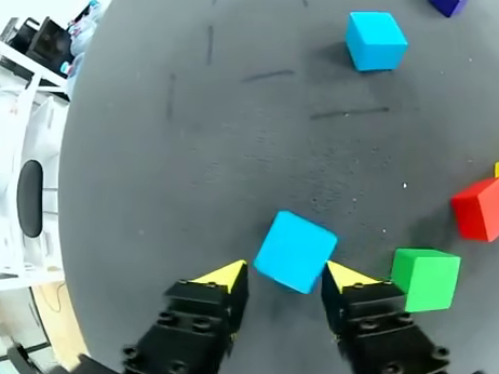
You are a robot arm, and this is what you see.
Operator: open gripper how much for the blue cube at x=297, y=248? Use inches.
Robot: roughly 1.2 in
